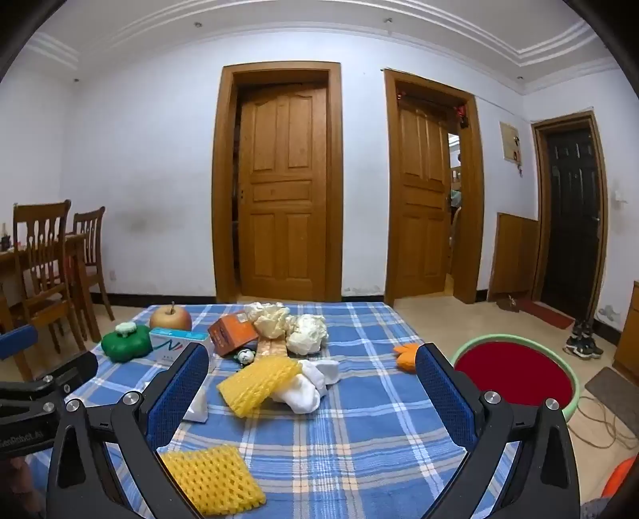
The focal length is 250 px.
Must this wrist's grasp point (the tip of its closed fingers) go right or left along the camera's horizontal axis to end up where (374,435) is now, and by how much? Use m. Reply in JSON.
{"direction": "right", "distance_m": 0.053}

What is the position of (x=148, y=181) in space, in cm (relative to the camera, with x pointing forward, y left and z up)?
(160.0, 136.2, 75.9)

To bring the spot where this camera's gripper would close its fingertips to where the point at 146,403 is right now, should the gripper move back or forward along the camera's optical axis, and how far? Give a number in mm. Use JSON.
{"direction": "back", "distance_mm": 73}

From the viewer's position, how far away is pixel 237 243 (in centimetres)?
218.4

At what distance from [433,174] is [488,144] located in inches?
27.26

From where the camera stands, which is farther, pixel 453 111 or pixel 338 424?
pixel 453 111

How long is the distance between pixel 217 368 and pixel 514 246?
8.959 feet

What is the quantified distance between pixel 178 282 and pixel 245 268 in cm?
62.9

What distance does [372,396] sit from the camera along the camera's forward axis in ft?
0.79

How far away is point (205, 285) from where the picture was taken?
183.4cm

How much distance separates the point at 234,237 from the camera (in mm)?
2179

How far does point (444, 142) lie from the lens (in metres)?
2.05

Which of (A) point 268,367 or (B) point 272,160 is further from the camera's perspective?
(B) point 272,160

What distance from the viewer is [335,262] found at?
1.86m

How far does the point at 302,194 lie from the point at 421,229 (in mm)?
1144

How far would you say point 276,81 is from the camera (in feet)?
5.43

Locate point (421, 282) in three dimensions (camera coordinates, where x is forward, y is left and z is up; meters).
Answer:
(2.279, -1.058, -0.088)

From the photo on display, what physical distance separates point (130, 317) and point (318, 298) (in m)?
1.64

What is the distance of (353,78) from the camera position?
1.52 metres

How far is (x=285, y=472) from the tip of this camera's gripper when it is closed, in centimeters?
12.1

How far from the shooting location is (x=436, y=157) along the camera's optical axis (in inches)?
80.74

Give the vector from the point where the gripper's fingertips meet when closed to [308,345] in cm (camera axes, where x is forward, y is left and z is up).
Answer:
(18.5, 0.8, -5.8)

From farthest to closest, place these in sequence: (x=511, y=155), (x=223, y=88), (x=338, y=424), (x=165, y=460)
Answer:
(x=511, y=155), (x=223, y=88), (x=338, y=424), (x=165, y=460)

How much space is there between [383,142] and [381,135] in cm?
5.8

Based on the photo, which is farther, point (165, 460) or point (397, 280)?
point (397, 280)

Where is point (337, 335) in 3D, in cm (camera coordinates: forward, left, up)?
(38.9, -3.8, -10.0)

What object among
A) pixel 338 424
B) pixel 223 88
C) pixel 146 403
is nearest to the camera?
pixel 146 403
